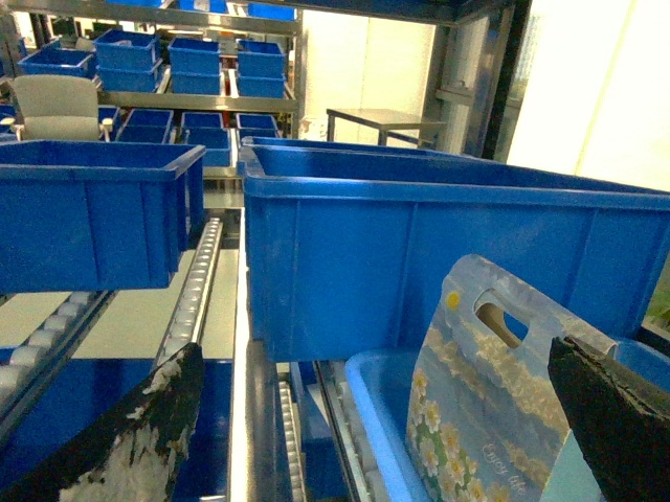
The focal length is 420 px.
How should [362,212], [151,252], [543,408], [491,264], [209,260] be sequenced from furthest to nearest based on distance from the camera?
[209,260], [151,252], [362,212], [491,264], [543,408]

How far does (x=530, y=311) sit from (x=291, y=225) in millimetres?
195

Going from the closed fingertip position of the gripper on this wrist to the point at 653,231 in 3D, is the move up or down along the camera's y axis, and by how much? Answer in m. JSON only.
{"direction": "up", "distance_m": 0.050}

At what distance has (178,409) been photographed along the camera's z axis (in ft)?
0.28

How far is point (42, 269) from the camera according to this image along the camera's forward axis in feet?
1.84

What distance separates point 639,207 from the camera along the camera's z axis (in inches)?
16.65

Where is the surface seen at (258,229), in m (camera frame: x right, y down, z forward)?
(-0.072, -0.024, 0.356)

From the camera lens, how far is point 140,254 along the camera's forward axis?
1.904 feet

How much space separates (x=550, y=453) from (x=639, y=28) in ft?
5.33

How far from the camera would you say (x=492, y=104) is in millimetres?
851

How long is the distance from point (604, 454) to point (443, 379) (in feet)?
0.66

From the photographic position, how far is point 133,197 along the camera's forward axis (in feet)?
1.81

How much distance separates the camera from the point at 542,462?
20.0cm

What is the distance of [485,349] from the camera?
0.24m

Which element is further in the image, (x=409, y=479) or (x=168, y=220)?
(x=168, y=220)

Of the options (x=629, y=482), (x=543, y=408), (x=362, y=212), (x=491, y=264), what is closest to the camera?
(x=629, y=482)

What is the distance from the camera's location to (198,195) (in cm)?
90.2

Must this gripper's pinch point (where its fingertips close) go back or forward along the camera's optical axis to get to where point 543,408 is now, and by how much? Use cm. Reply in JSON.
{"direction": "forward", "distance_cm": 10.2}

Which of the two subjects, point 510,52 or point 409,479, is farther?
point 510,52

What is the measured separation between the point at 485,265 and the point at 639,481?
19.9cm

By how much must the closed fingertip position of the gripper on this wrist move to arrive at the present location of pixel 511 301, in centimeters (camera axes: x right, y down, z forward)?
(8.6, 0.2, 13.6)

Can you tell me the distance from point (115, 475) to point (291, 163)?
0.63 m

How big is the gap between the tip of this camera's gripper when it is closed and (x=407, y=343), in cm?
32.5

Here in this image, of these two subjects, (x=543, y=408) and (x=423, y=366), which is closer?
(x=543, y=408)

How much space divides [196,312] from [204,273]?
145 mm

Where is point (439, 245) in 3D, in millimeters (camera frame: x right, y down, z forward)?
(87, -11, 383)

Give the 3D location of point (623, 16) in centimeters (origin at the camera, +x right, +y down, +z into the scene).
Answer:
(91.5, -79.1, 136.6)
